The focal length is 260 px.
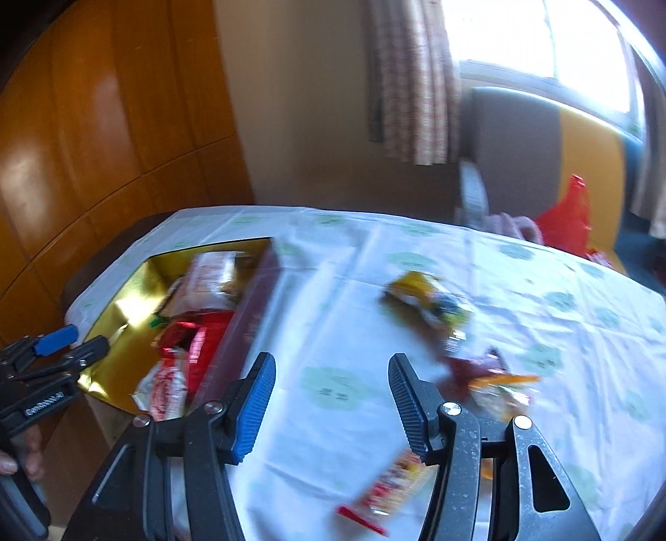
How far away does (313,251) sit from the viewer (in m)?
0.396

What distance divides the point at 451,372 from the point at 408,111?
38.65 inches

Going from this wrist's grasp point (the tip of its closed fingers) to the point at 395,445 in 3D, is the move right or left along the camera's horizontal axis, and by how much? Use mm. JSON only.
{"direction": "right", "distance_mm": 52}

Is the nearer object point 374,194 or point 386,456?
point 386,456

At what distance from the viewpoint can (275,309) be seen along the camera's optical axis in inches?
12.24

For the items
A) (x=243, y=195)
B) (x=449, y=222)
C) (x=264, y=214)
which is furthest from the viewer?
(x=243, y=195)

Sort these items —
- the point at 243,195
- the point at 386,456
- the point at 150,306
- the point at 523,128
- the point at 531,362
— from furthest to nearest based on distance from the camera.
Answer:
the point at 243,195
the point at 523,128
the point at 150,306
the point at 531,362
the point at 386,456

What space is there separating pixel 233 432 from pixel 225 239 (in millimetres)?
484

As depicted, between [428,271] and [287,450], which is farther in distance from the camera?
[428,271]

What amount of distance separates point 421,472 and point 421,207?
136.8 centimetres

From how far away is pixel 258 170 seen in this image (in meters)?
1.644

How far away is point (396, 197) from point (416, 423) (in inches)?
55.74

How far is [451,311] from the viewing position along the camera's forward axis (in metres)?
0.247

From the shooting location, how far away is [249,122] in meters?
1.403

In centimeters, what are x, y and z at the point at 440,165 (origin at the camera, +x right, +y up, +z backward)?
(54.9, 62.9, -109.1)

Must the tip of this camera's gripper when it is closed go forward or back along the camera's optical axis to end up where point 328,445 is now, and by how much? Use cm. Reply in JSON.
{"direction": "forward", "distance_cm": 5.5}

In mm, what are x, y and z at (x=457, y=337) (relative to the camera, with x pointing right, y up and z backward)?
(129, -48, -235)

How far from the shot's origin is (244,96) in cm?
127.0

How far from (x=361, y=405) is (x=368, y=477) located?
0.220 feet

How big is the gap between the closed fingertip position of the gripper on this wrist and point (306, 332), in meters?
0.152

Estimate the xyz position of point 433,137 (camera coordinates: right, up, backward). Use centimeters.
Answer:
(41.2, 61.1, -83.1)

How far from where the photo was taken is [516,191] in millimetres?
745

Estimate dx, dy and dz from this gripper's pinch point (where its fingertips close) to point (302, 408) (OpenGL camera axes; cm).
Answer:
(-2.6, -7.0, -8.3)

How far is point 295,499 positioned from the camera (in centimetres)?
14.8

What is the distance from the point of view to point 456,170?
1065mm

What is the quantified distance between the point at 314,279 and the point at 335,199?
1310 millimetres

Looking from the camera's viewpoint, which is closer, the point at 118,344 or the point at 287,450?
the point at 287,450
